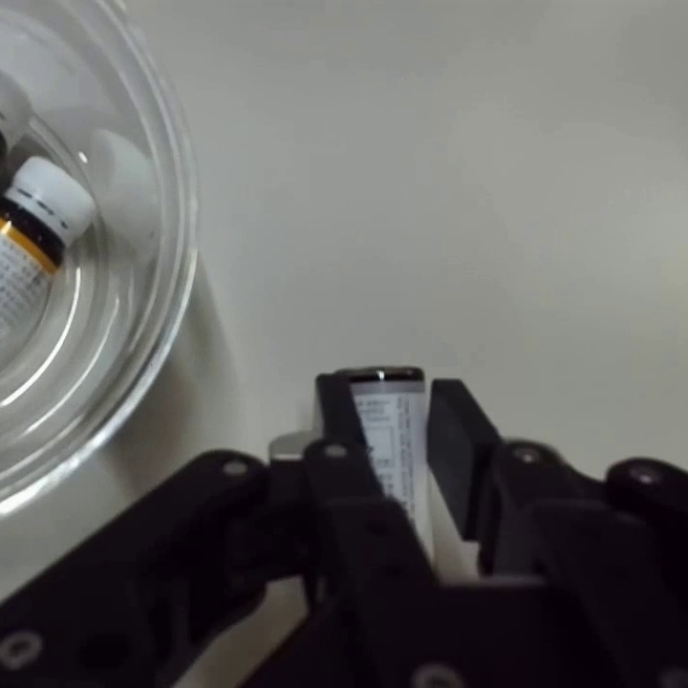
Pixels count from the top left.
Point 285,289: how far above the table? Its height is 0.000 metres.
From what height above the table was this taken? It's 0.204 metres up.
